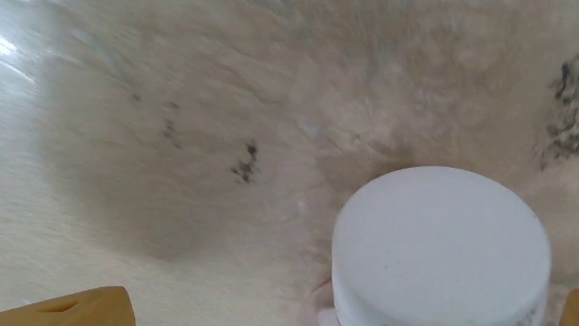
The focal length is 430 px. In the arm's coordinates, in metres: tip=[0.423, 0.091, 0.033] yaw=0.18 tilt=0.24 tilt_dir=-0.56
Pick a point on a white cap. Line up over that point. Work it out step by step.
White cap: at (437, 274)
Where the gripper would land: (332, 242)
Offset right in the picture ≈ 0.014 m
Offset up in the picture ≈ 0.023 m, ignoring height (the point only appears below the landing spot because of the viewpoint)
Picture right, in the arm's axes = (cos(yaw), sin(yaw)) = (cos(0.18), sin(0.18)) = (0.984, 0.179)
Picture up, in the arm's axes = (-sin(yaw), cos(yaw)) = (-0.179, 0.984)
Move = offset right · picture right + offset up · picture up = 0.014 · (0.984, 0.179) + 0.023 · (-0.179, 0.984) = (0.010, 0.025) m
Goal = tip + move = (0.423, 0.091) + (0.010, 0.025) = (0.433, 0.116) m
Length of the move = √(0.010² + 0.025²) = 0.027 m
Lined up before the move (within 0.02 m)? 0.027 ≥ 0.02, so no
